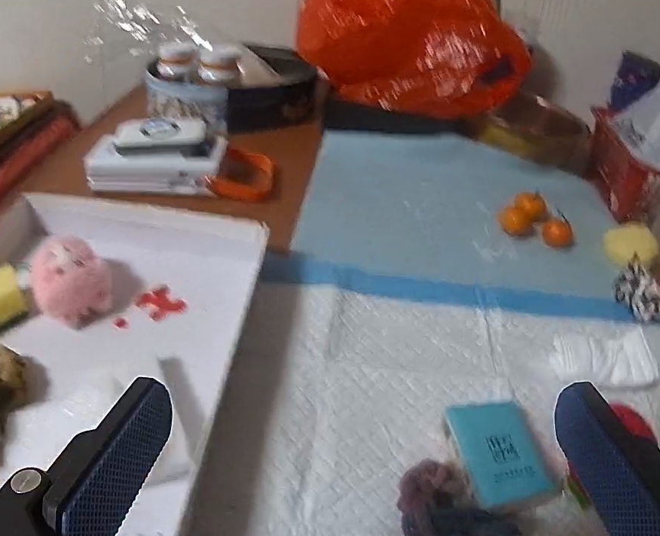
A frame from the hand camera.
Tell me the distance from the camera to the point at (x=553, y=315).
1: 379 mm
2: 155 mm
3: 242 mm
1
The point at (x=34, y=487) — depth?
1: 92 mm
2: 46 mm
3: 33 mm
4: 65 mm
4
Give me the range from the camera to the point at (x=181, y=60).
1: 567 mm
2: 355 mm
3: 904 mm
1
If you stretched a string from the point at (x=96, y=415) straight to the point at (x=181, y=60), how long would it be?
1: 504 mm
2: 124 mm
3: 1016 mm
4: 250 mm
1
What distance is the point at (x=96, y=415) from the camera at?
1: 1364 mm
2: 223 mm
3: 746 mm
4: 408 mm
2
Roughly how far is the point at (x=209, y=475) from the point at (x=511, y=452) in the actual scene?
1: 266 mm
2: 176 mm
2
If you measured from the camera, how much farther would the point at (x=563, y=330) be than the point at (x=511, y=452)?
1: 263 mm
2: 124 mm
3: 556 mm
2
